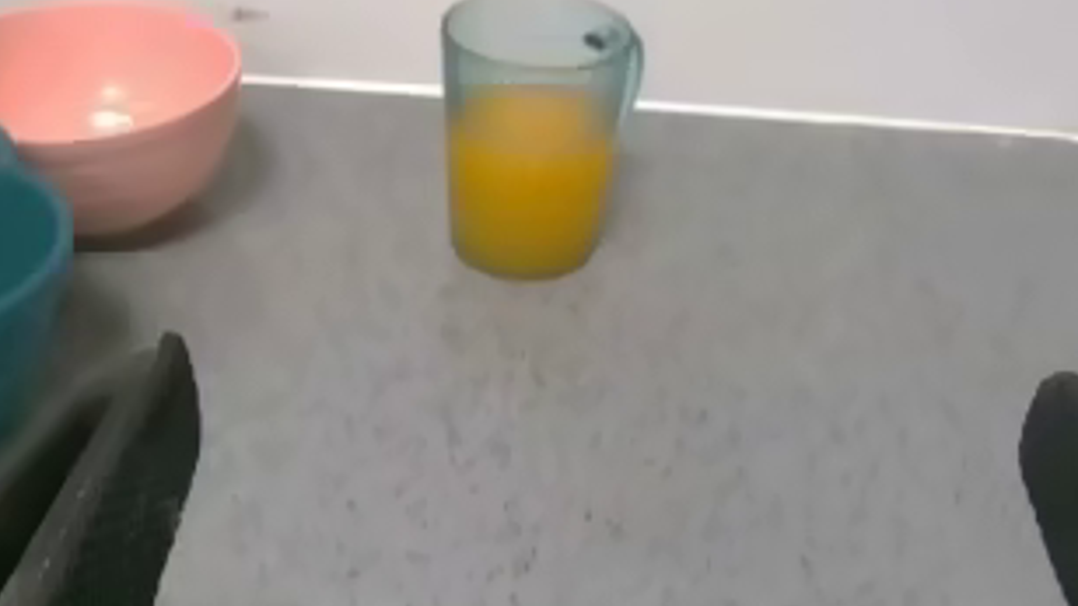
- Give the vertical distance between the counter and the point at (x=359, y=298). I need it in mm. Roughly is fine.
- 0 millimeters
